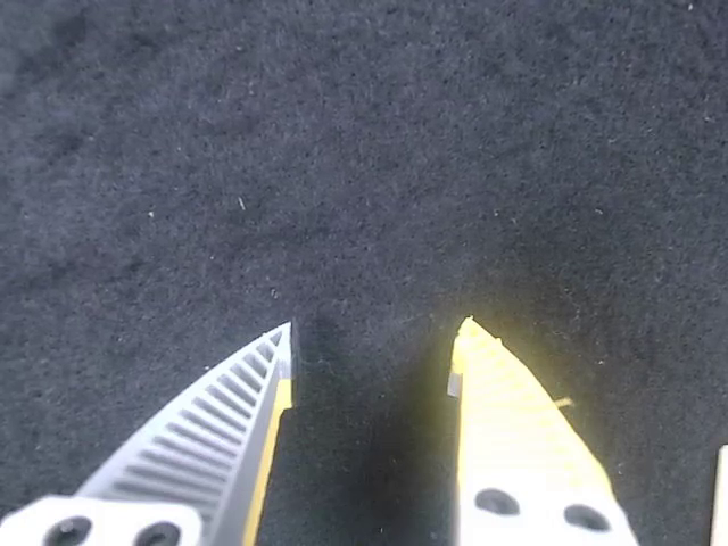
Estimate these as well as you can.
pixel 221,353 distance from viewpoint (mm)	133
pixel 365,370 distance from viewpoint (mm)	139
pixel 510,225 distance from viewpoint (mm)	141
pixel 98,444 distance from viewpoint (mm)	131
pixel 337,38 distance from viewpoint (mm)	128
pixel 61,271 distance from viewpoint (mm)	125
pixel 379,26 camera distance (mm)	130
